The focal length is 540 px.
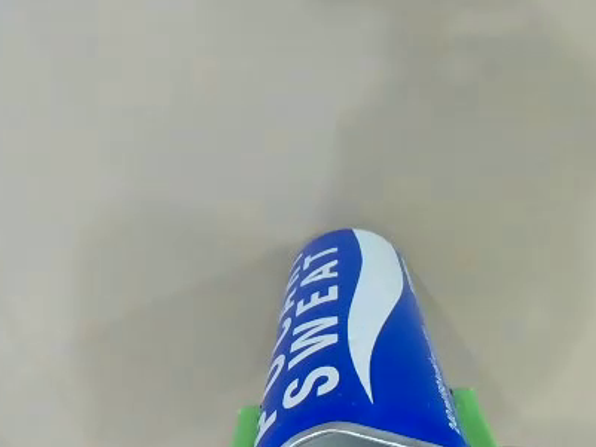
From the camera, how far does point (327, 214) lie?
0.23 m

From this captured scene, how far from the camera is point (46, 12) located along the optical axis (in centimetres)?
21.4

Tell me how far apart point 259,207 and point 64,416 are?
0.569 ft

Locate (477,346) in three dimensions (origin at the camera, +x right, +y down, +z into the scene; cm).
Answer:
(8.3, 5.7, 23.5)

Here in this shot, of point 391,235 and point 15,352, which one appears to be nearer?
point 391,235

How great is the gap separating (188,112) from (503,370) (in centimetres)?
18.6

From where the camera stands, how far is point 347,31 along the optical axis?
0.20m

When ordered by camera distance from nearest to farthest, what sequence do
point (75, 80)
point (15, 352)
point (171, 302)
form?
1. point (75, 80)
2. point (171, 302)
3. point (15, 352)

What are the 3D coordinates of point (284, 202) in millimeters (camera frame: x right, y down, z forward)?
(-6, -9, 227)

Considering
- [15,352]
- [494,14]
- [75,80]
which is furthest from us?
[15,352]

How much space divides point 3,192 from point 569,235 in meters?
0.27

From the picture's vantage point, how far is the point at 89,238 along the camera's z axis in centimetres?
24.3

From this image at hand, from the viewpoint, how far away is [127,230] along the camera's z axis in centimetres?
23.9

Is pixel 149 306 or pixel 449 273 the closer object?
pixel 449 273

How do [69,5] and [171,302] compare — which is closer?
[69,5]

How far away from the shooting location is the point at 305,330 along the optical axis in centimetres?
14.3

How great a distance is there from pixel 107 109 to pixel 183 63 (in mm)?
40

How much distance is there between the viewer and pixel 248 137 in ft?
0.72

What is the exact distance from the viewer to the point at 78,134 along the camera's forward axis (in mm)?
229

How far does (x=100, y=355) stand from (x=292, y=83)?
16.6 centimetres

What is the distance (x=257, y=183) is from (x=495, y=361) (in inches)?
5.42

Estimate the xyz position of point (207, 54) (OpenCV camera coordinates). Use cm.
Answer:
(-3.8, -7.0, 21.3)

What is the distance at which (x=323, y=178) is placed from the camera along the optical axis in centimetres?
22.2
